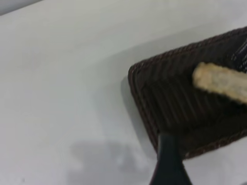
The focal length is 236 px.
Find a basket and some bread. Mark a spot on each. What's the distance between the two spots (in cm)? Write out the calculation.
Basket: at (154, 96), depth ≈ 52.6 cm
Bread: at (222, 81), depth ≈ 50.2 cm
Gap across the image ≈ 14.3 cm
Depth gap = 52.6 − 50.2 = 2.4 cm
Total distance = √(gap across the image² + depth gap²) = √(14.3² + 2.4²) = 14.5 cm
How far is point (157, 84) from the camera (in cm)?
53.1
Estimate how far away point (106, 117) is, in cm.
52.0
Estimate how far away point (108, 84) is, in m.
0.536
